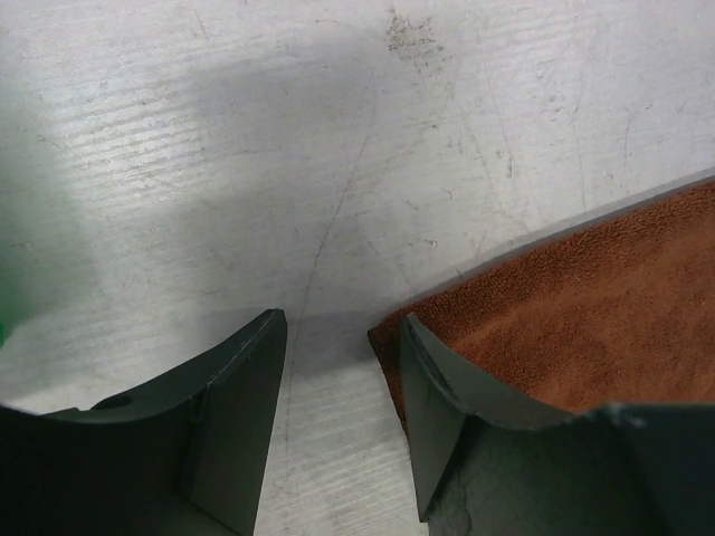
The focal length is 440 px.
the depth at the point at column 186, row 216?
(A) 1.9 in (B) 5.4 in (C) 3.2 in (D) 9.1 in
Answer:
(B) 5.4 in
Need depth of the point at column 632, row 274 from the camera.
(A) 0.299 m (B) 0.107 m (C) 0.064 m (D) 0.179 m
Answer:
(D) 0.179 m
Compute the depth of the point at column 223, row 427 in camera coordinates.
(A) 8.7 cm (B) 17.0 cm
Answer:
(A) 8.7 cm
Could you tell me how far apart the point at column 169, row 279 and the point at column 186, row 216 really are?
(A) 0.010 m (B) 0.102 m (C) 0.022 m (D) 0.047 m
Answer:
(C) 0.022 m
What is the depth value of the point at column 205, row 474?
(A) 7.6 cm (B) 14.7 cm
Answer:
(A) 7.6 cm
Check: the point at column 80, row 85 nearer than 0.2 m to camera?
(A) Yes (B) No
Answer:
(A) Yes
